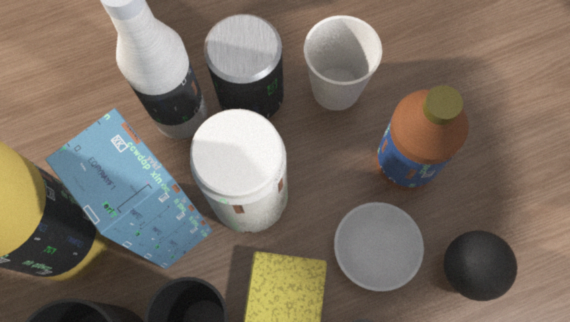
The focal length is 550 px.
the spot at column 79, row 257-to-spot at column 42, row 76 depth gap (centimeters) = 11.6
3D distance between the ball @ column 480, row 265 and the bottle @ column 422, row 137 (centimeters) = 13.1
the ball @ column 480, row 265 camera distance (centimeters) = 49.3
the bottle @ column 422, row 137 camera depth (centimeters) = 47.0
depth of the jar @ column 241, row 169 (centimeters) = 43.5
